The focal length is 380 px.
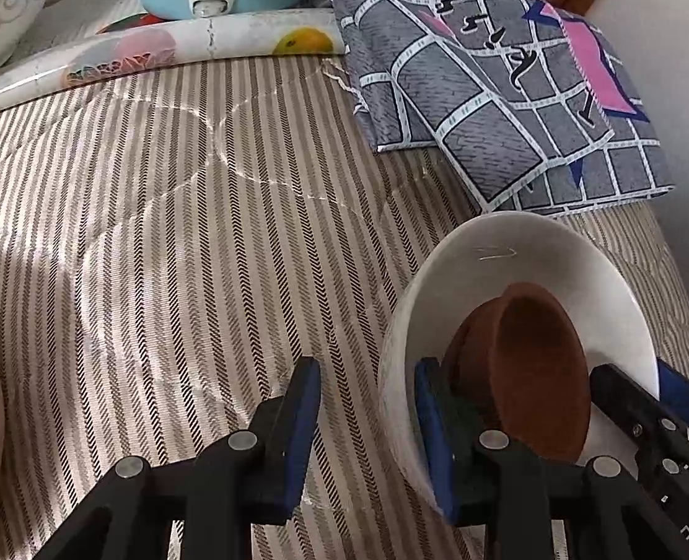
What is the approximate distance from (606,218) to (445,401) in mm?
234

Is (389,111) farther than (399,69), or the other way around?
(389,111)

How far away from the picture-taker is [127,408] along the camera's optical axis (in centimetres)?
13.0

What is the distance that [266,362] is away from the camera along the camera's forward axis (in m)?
0.15

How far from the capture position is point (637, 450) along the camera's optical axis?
0.09m

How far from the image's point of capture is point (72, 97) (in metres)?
0.18

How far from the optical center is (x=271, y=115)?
200 millimetres

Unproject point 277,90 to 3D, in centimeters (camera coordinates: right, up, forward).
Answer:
(-4.2, 11.5, 20.9)

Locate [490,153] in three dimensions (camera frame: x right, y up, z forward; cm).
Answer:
(6.4, 5.6, 15.2)

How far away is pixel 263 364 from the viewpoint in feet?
0.49

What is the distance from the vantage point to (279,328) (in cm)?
15.6

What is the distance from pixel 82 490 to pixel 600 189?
1.164 feet

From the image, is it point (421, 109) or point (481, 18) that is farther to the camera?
point (481, 18)

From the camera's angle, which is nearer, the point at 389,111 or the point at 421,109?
the point at 421,109

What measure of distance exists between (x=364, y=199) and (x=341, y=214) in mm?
15

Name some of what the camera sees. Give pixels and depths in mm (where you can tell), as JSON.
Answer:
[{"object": "small brown bowl", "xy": [539, 367]}, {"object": "white bowl", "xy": [528, 257], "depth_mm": 139}, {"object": "folded grey checked cloth", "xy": [497, 89]}]

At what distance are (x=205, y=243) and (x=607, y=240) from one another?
25.8 centimetres

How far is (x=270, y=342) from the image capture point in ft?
0.50
